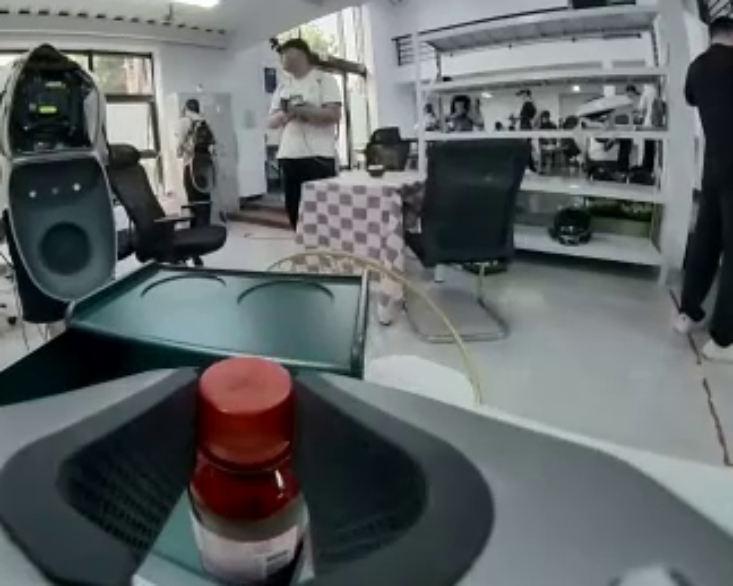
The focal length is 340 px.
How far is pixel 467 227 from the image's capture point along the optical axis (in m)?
1.689

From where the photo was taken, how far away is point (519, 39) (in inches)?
100.72

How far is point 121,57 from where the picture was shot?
3.073 meters

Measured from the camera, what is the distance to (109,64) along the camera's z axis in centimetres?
299.5

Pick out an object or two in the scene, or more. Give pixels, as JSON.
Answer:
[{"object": "bottle", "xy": [245, 492]}]

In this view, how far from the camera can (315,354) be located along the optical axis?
0.223 metres

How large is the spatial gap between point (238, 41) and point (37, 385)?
5519 mm

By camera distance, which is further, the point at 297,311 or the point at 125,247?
the point at 125,247

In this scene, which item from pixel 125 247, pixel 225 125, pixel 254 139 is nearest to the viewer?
pixel 125 247

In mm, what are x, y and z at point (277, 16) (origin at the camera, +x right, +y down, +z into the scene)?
(-943, -3564, 3453)

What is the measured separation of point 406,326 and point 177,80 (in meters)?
4.397

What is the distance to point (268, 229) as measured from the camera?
3930mm

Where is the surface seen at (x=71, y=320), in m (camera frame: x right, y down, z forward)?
(-0.235, 0.036, 0.217)

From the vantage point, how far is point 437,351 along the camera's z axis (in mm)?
1795

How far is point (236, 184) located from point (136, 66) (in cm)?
231.8

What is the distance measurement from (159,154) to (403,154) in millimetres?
3422

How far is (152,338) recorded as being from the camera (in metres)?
0.220

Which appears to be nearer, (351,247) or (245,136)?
(351,247)
